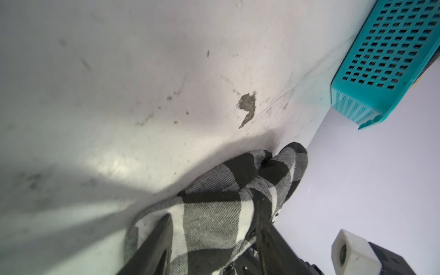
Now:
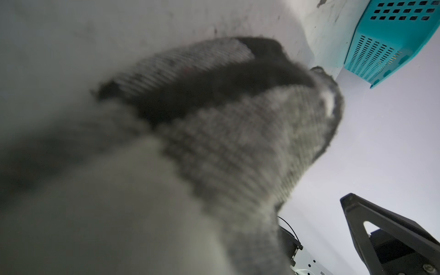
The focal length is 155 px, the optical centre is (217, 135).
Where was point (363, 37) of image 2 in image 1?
[338, 93]
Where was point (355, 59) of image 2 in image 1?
[338, 104]
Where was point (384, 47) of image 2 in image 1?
[358, 105]
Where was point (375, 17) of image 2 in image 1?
[346, 78]
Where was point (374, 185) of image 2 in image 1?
[368, 227]
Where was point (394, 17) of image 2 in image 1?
[363, 81]
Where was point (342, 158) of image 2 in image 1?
[335, 195]
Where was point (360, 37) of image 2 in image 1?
[336, 92]
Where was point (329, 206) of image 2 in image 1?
[322, 244]
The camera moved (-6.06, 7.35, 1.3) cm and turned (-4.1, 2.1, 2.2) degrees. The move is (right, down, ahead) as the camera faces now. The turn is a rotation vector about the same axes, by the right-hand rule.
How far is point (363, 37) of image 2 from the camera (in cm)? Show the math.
Match in image 1: (338, 93)
Lens distortion: small, but non-square pixels can throw off triangulation
Estimated depth: about 32.7 cm
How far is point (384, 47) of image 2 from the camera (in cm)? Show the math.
Match in image 1: (358, 105)
Lens distortion: small, but non-square pixels can throw off triangulation
Estimated depth: about 31.2 cm
